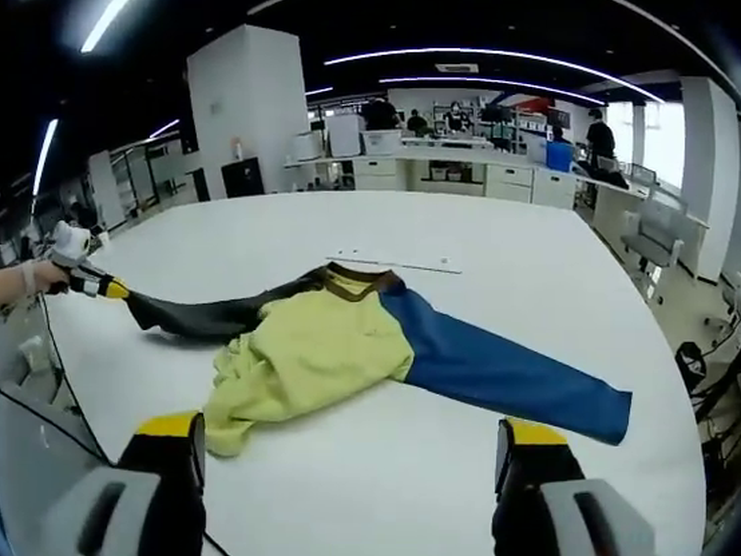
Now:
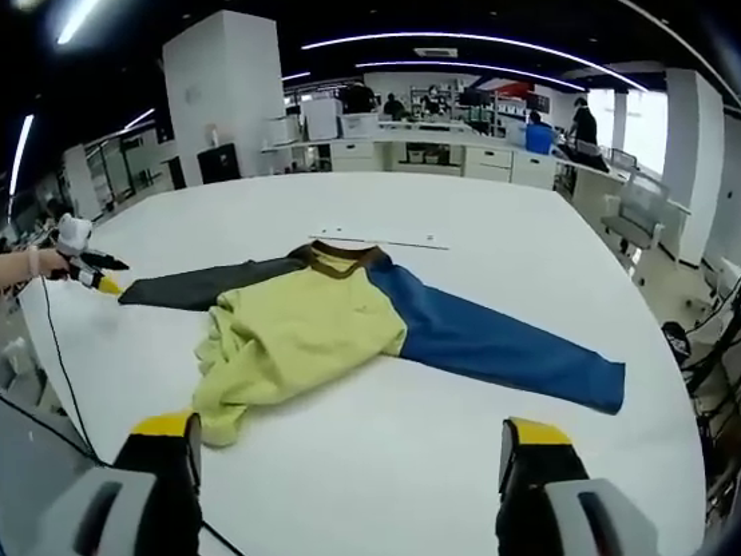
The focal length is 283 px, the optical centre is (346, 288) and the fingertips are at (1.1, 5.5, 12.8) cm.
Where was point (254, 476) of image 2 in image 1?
[256, 487]
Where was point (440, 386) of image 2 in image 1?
[444, 413]
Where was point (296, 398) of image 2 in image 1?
[302, 418]
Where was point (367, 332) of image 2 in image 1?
[374, 356]
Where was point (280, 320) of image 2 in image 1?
[291, 341]
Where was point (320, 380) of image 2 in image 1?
[325, 401]
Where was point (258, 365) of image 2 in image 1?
[267, 384]
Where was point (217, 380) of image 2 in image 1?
[227, 395]
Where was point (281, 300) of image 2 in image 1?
[295, 321]
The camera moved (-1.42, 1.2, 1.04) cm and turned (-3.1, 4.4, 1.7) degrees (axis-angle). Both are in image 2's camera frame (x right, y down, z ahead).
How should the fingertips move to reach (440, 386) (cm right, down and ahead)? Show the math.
Match in image 1: (444, 413)
Lens distortion: too large to triangulate
Estimated depth ≈ 27.8 cm
Right of the camera ≈ 10.1 cm
Down from the camera ≈ 10.5 cm
From the fingertips = (right, down, depth) - fingertips = (10.1, 10.5, 27.8) - (1.1, 5.5, 12.8) = (9.0, 5.0, 15.0) cm
Between the fingers? no
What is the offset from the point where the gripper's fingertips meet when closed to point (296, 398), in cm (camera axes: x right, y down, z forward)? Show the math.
Match in image 1: (302, 418)
Lens distortion: small
Without the rotation = (302, 418) rotated by (3.1, -4.4, -1.7) degrees = (284, 403)
Parallax in x = 284 - 296 = -12 px
Pixels from centre = 284 - 346 = -62 px
Depth = (focal length × move right - pixels from centre × move ahead) / parallax = (283 × (-1.42) - (-62) × 1.04) / (-12) = (-401.86 - (-64.48)) / (-12) = -337.38 / (-12) = 28.1 cm
Right of the camera ≈ -5.3 cm
Down from the camera ≈ 11.8 cm
From the fingertips = (right, down, depth) - fingertips = (-5.3, 11.8, 28.1) - (1.1, 5.5, 12.8) = (-6.4, 6.3, 15.3) cm
Between the fingers? no
